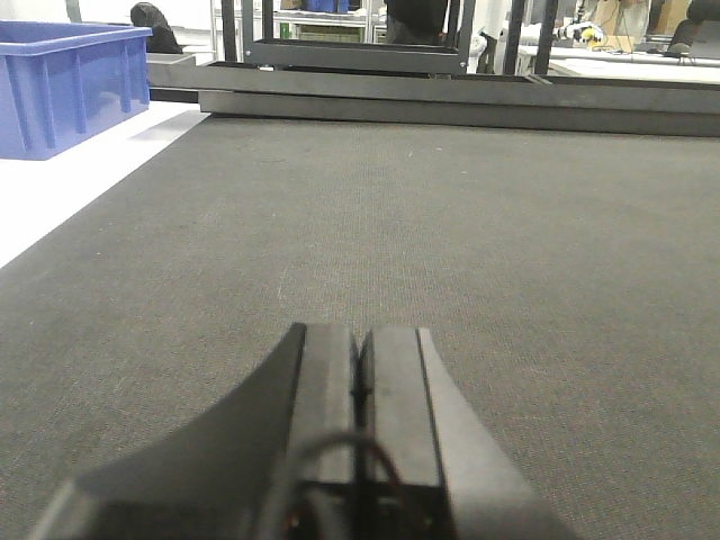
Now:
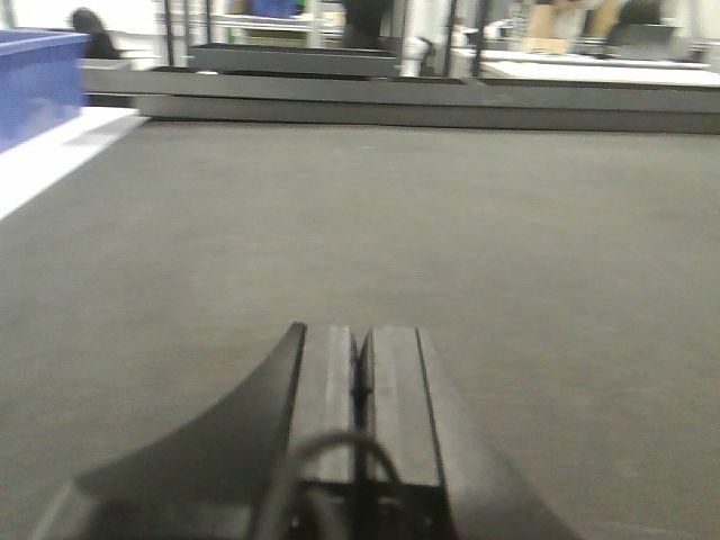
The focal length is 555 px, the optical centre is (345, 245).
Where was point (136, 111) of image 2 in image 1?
[200, 107]
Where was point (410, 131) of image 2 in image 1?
[482, 131]
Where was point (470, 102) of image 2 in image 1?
[548, 102]
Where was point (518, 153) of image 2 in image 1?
[603, 158]
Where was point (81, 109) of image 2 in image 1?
[147, 104]
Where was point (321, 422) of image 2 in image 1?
moved
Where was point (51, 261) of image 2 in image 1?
[125, 265]
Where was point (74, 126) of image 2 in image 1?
[141, 121]
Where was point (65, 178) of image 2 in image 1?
[134, 175]
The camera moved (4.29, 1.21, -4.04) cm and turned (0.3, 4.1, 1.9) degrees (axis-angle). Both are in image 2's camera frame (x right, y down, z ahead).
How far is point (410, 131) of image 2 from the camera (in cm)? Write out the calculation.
Same point in image 1: (482, 131)
Lens distortion: small
With the camera's turn undone = (482, 131) rotated by (-0.3, -4.1, -1.9) degrees = (437, 132)
Parallax in x = 437 - 410 = 27 px
Pixels from centre = 437 - 345 = 92 px
Depth = (focal length × move right - pixels from centre × move ahead) / parallax = (555 × 4.29 - 92 × (-4.04)) / 27 = (2380.95 - (-371.68)) / 27 = 2752.63 / 27 = 101.9 cm
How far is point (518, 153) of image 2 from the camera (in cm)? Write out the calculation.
Same point in image 1: (603, 158)
Lens distortion: small
With the camera's turn undone = (603, 158) rotated by (-0.3, -4.1, -1.9) degrees = (553, 156)
Parallax in x = 553 - 518 = 35 px
Pixels from centre = 553 - 345 = 208 px
Depth = (focal length × move right - pixels from centre × move ahead) / parallax = (555 × 4.29 - 208 × (-4.04)) / 35 = (2380.95 - (-840.32)) / 35 = 3221.27 / 35 = 92.0 cm
